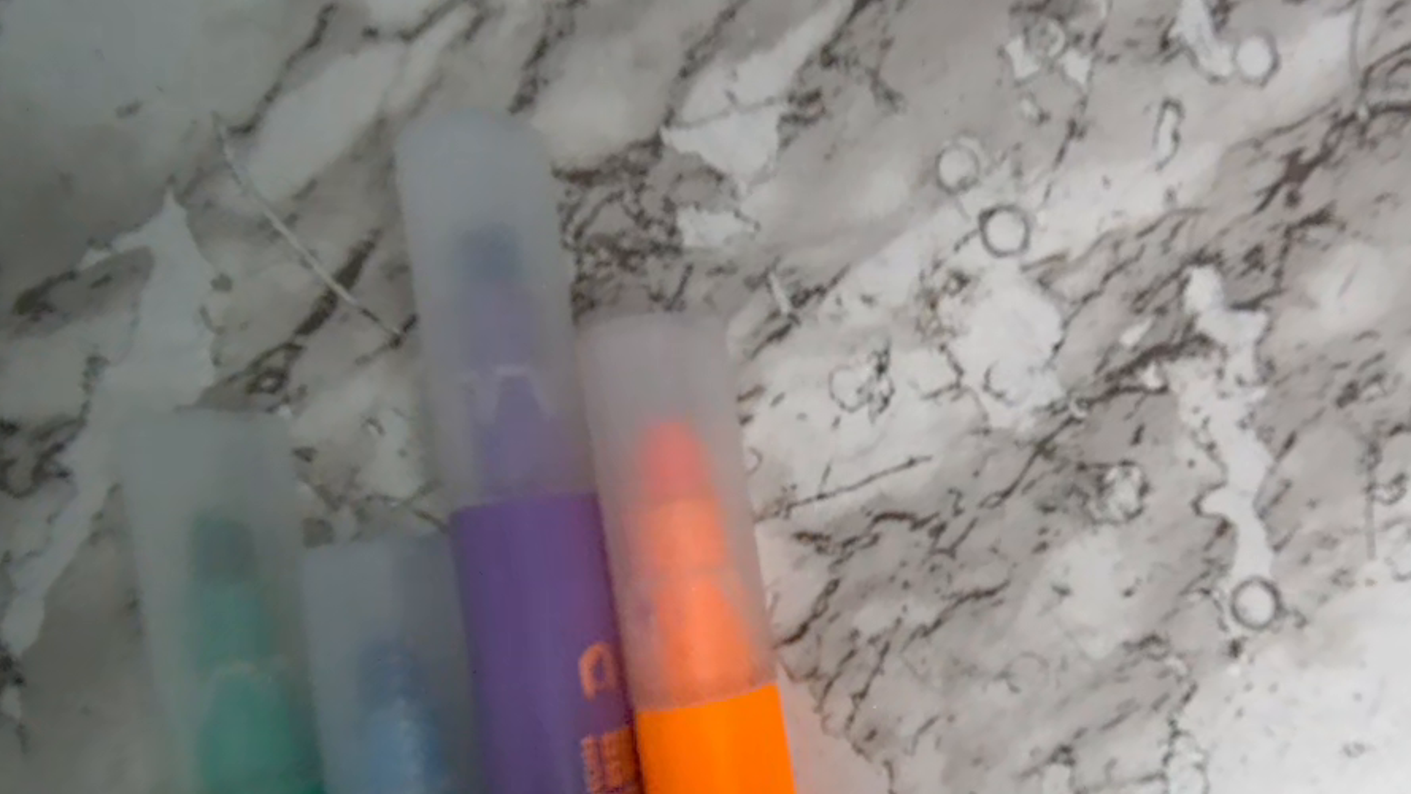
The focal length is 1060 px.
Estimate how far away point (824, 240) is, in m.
0.116
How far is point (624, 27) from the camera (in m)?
0.116
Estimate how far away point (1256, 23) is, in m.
0.117
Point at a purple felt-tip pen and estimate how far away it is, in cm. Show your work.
Pixel: (532, 547)
Edges: (473, 675), (619, 655)
Size in pixels = √((619 − 473)² + (675 − 655)²) = 147 px
True size ≈ 1.5 cm
Depth = focal length × true size / size in pixels = 1060 × 1.5 / 147 = 10.8 cm
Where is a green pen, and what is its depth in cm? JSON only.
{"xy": [215, 528], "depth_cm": 11.3}
